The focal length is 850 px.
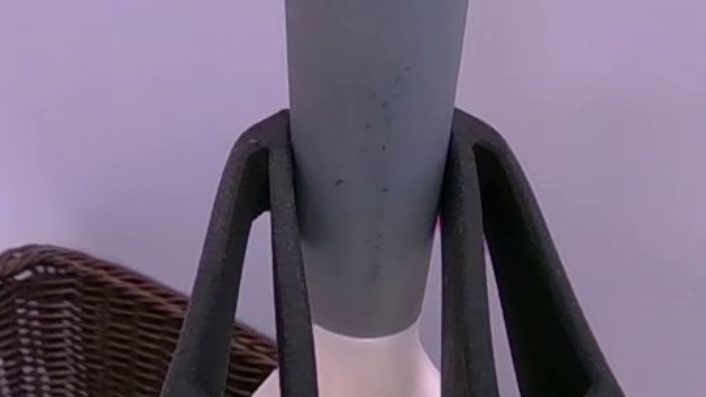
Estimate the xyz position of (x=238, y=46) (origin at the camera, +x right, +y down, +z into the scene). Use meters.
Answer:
(-0.051, -0.067, 0.372)

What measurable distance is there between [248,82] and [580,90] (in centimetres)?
14.8

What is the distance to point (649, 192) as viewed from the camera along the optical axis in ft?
0.951

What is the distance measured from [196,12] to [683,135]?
0.213m

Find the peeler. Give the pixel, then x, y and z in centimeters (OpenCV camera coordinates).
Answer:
(383, 30), at (0.4, -2.1, 10.7)

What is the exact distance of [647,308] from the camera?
0.305m

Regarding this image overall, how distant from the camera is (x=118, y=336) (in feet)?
1.532

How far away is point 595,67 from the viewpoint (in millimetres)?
291

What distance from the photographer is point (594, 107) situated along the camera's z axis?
291 mm

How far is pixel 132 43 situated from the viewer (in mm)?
404

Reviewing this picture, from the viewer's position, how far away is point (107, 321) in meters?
0.467

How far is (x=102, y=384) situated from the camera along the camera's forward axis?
1.595 feet

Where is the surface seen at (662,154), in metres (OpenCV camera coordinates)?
(0.099, -0.014, 0.283)
